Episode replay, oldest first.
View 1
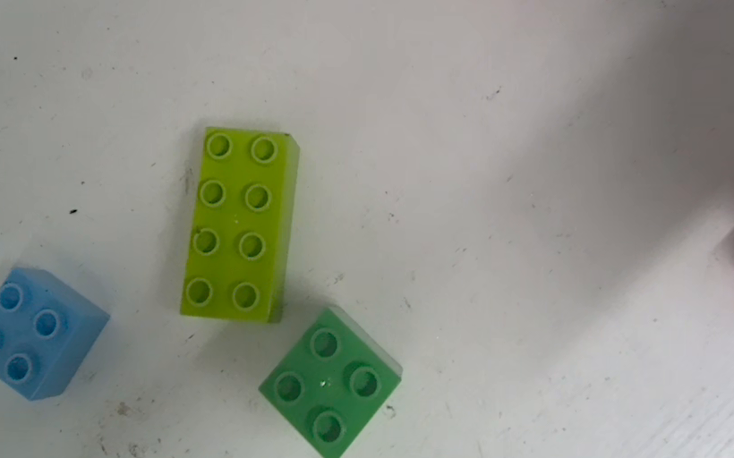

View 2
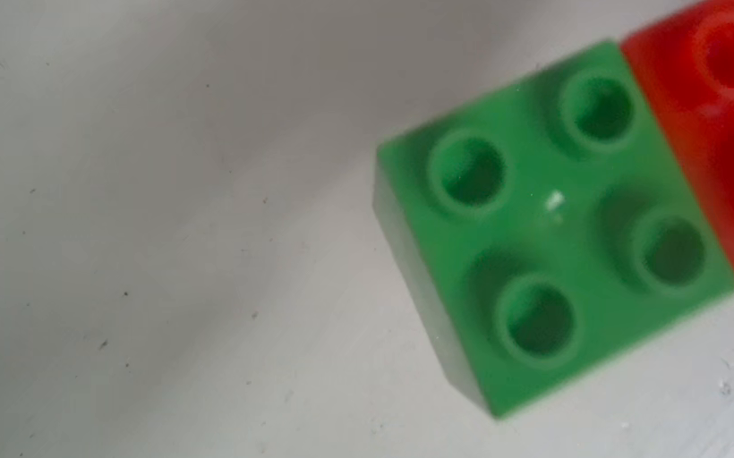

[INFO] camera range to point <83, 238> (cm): 20
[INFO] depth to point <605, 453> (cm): 19
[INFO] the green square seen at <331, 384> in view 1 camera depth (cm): 19
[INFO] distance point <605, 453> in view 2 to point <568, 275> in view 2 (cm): 15
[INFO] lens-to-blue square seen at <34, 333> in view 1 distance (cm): 21
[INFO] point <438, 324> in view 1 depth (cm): 22
